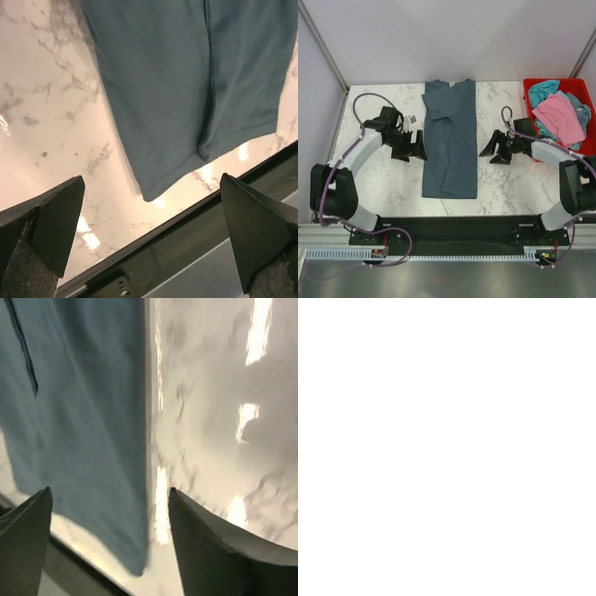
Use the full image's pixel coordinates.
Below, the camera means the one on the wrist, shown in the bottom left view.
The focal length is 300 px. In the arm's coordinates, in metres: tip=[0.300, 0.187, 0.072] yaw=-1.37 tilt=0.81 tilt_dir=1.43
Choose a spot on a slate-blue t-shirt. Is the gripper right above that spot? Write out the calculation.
Slate-blue t-shirt: at (76, 385)
Spot straight below the gripper: (182, 445)
Error right in the image: about -0.089 m
Error up in the image: about 0.017 m
Image right, in the arm's axes = (cos(yaw), sin(yaw)) = (cos(-1.37), sin(-1.37)) = (0.199, -0.980)
Image up, in the arm's axes = (-sin(yaw), cos(yaw)) = (0.980, 0.199)
Move = error right * image right + error up * image up = -0.089 * (0.199, -0.980) + 0.017 * (0.980, 0.199) = (-0.001, 0.091) m
Goal = tip + move = (0.300, 0.187) + (-0.001, 0.091) = (0.299, 0.278) m
Distance to move = sqrt((-0.001)^2 + 0.091^2) = 0.091 m
Lined up (within 0.02 m)? 0.091 >= 0.02, so no
